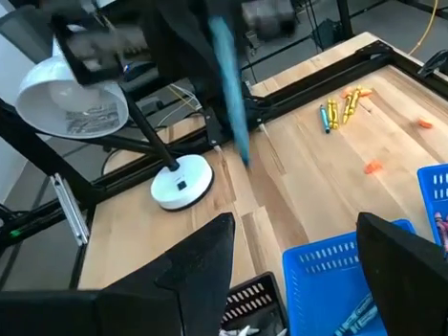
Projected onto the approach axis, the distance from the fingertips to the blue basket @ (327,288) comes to 213mm.
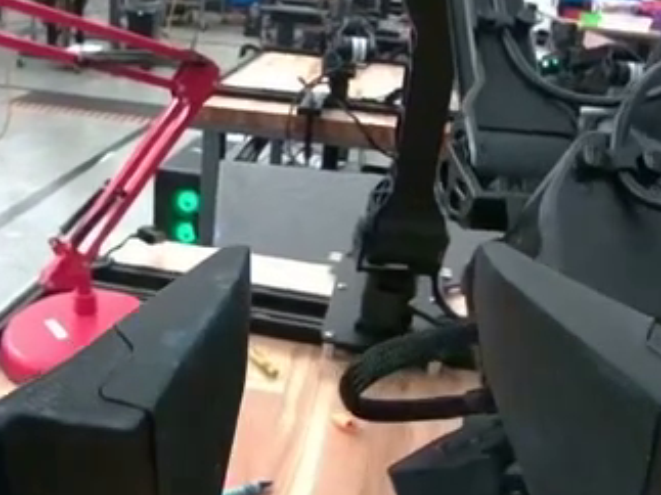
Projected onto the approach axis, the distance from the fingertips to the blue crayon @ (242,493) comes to 280mm.
